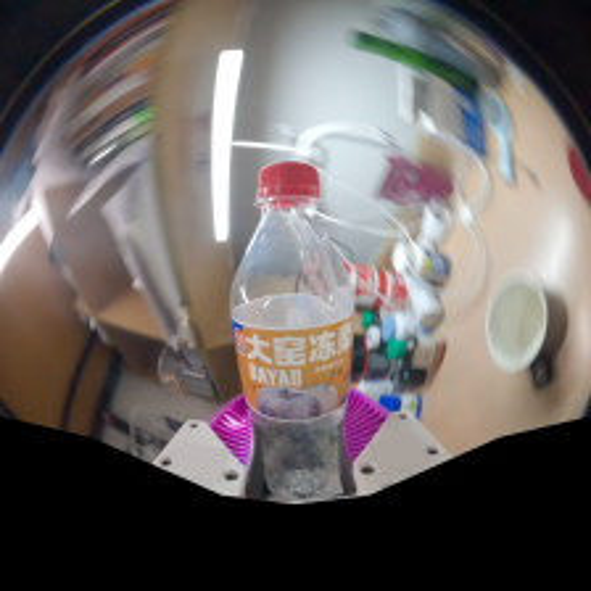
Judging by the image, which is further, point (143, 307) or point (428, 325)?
point (143, 307)

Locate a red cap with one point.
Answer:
(291, 180)

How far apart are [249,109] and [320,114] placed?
17.5 cm

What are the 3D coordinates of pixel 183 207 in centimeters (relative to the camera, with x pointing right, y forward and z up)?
(-15.3, 26.9, 11.8)

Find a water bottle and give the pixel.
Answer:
[294,331]

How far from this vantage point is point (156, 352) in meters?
0.802

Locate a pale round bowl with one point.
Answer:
(518, 325)

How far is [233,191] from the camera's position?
22.59 inches

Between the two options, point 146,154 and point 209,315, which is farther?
point 209,315

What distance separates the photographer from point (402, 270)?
1.250ft

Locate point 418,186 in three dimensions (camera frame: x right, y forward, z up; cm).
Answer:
(22.8, 35.5, 20.4)

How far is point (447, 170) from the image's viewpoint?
14.39 inches

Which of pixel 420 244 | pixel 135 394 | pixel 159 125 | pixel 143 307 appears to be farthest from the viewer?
pixel 135 394

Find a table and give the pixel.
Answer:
[463,331]

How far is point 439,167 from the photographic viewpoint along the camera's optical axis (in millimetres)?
390

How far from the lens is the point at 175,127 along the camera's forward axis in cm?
18.8

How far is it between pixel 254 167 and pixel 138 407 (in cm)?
97.6

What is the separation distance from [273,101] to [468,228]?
512 mm

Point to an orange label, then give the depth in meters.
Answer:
[291,352], 0.084 meters

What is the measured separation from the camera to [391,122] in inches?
16.26

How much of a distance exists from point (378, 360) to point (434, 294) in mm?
198

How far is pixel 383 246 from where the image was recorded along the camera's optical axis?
574mm

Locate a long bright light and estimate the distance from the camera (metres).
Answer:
(228, 112), 0.241 metres
